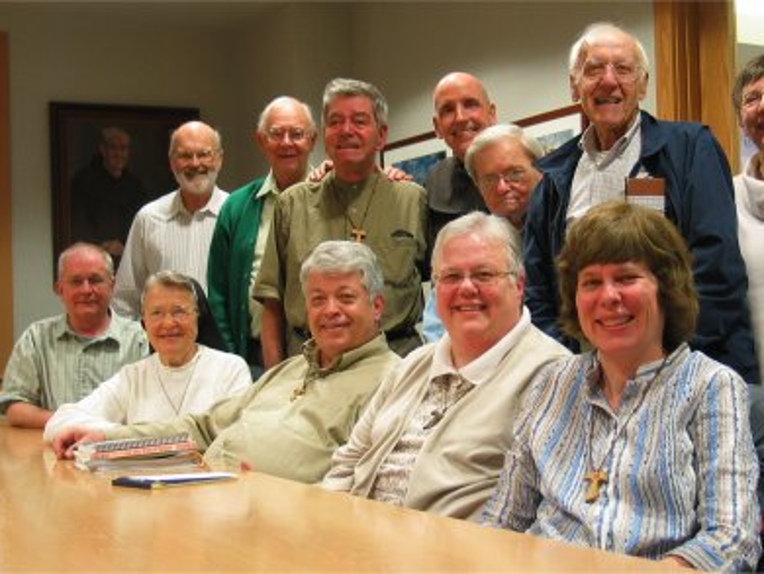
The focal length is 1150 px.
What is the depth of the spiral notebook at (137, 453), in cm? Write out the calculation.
Endpoints: (74, 459), (199, 450)
Physical size ≈ 29.4 cm
Size in pixels = √((199 − 74)² + (459 − 450)²) = 125 px
Distance from the camera = focal length × physical size / size in pixels = 1150 × 29.4 / 125 = 270.5 cm
